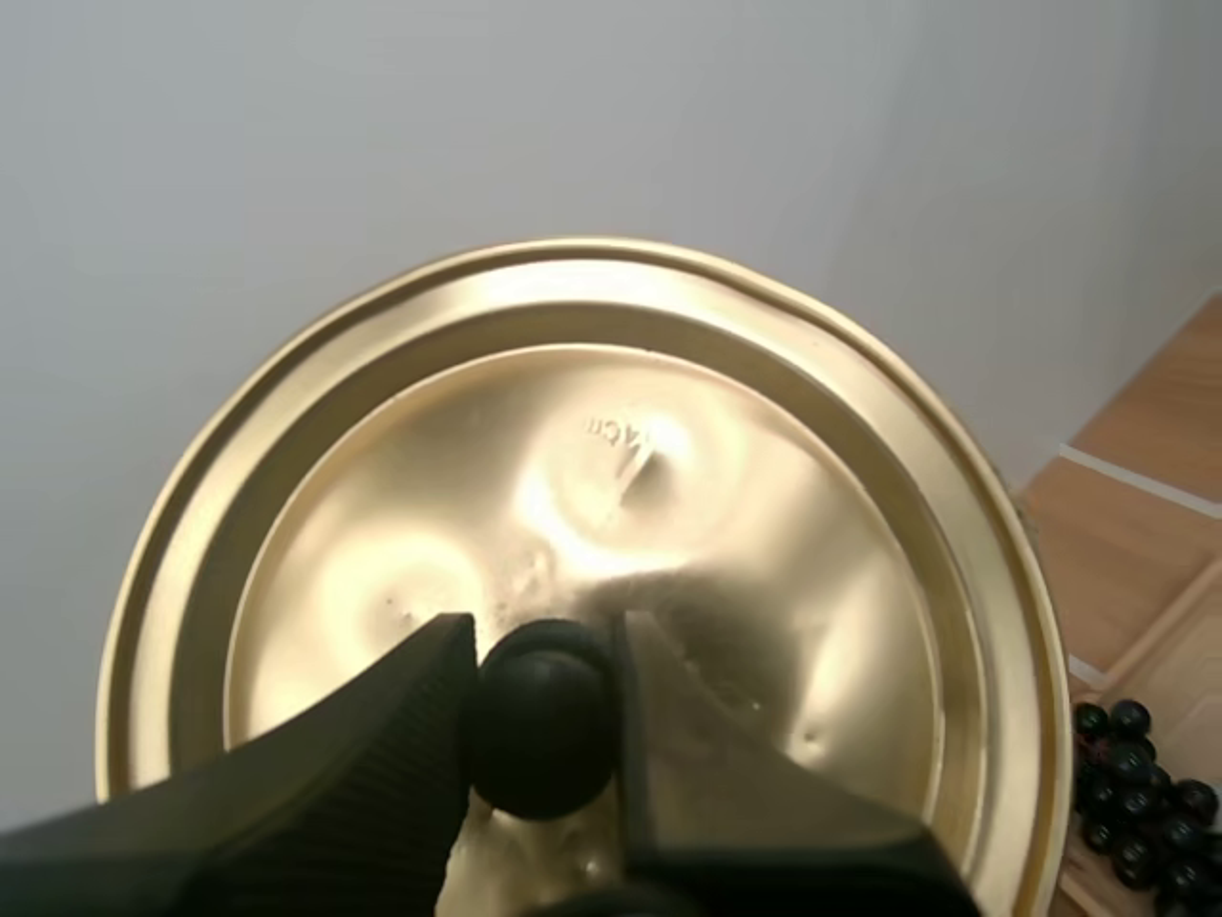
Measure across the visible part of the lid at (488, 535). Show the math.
Real span ≈ 16.1 cm
Edges: (162, 493), (1048, 608)
Apparent span = √((1048 - 162)² + (608 - 493)²) = 893 px
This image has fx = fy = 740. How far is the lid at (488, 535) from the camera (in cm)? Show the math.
Distance from the camera = focal length × real span / apparent span = 740 × 16.1 / 893 = 13.3 cm
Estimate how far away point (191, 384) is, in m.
0.274
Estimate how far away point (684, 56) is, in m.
0.321
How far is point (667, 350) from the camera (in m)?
0.143
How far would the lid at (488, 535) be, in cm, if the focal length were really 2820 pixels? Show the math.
Distance from the camera = focal length × real span / apparent span = 2820 × 16.1 / 893 = 50.8 cm
